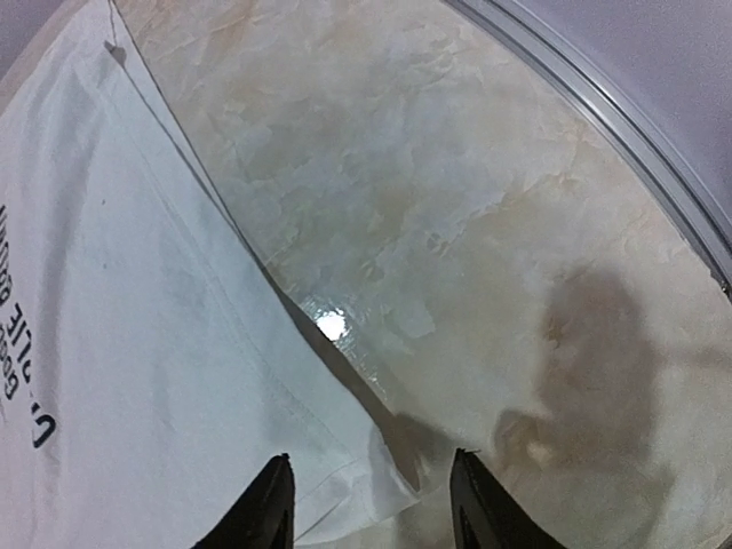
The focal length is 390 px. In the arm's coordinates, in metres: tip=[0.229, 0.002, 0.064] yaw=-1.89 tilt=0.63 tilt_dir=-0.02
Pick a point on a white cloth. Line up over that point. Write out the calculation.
White cloth: pixel (172, 374)
Going straight down, the gripper lands at: (401, 428)
Offset right in the picture ≈ -0.109 m
Offset up in the picture ≈ 0.018 m
Picture right, in the arm's axes = (cos(yaw), sin(yaw)) = (cos(-1.89), sin(-1.89)) = (-0.314, -0.949)
Picture up, in the arm's axes = (-sin(yaw), cos(yaw)) = (0.949, -0.314)
Move = offset right · picture right + offset up · picture up = -0.109 · (-0.314, -0.949) + 0.018 · (0.949, -0.314) = (0.051, 0.098) m
Target = tip + move = (0.229, 0.002) + (0.051, 0.098) = (0.280, 0.100) m
Length of the move = √(0.051² + 0.098²) = 0.110 m
Already lined up (within 0.02 m)? 0.110 ≥ 0.02, so no
